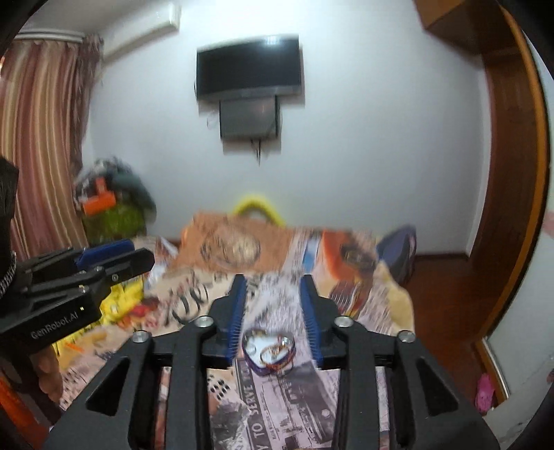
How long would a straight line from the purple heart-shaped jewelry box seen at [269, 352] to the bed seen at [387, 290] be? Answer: It comes to 40.3 centimeters.
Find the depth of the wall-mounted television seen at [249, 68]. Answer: The wall-mounted television seen at [249, 68] sits about 112.9 centimeters away.
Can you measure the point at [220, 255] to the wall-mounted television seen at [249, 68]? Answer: It comes to 123.8 centimeters.
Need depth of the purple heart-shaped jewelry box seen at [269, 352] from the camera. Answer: Somewhere near 35.2 centimeters.
